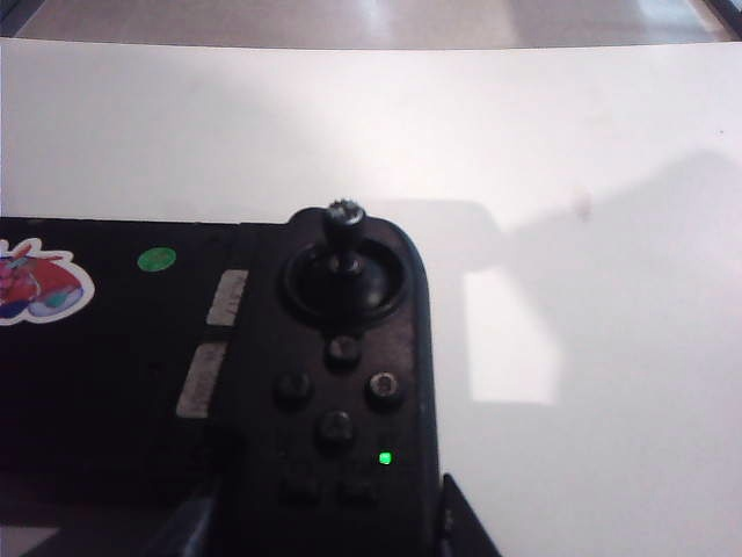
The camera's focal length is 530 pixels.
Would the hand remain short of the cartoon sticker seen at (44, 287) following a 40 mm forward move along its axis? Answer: Yep
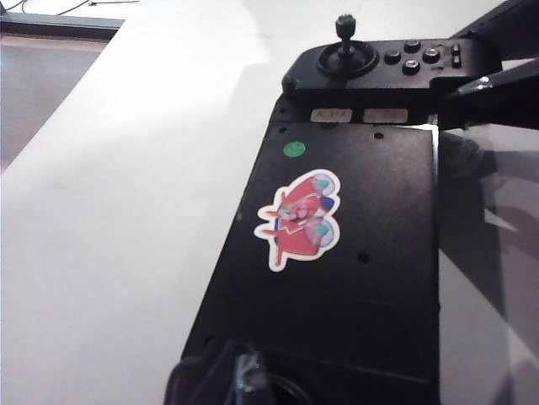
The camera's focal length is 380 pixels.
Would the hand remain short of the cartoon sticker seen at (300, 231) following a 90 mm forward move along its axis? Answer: Nope
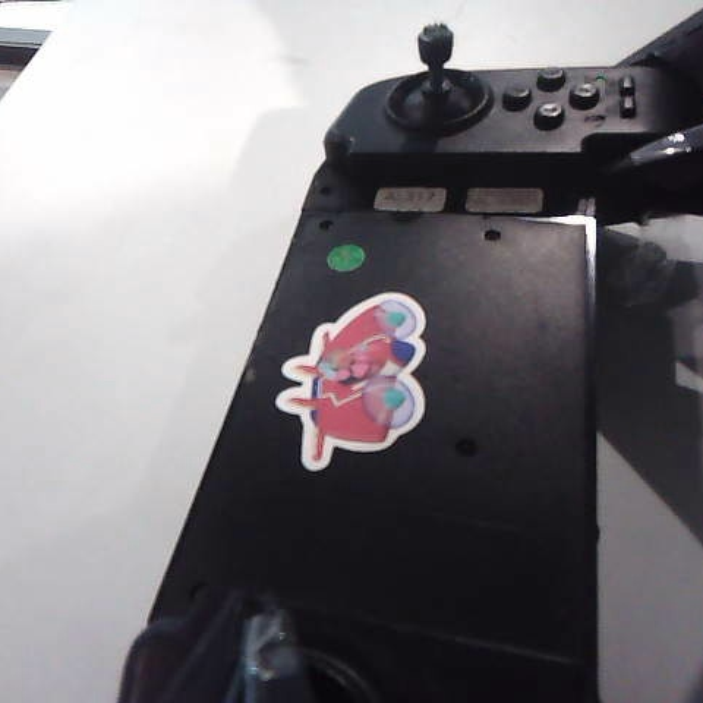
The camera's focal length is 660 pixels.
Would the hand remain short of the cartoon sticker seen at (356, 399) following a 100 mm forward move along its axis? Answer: Nope
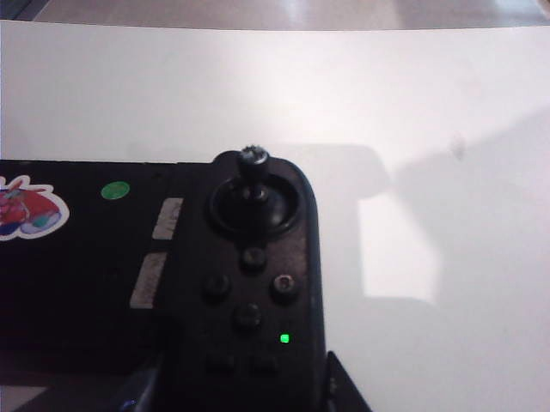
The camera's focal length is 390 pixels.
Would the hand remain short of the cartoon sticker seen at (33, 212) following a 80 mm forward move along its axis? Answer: Nope
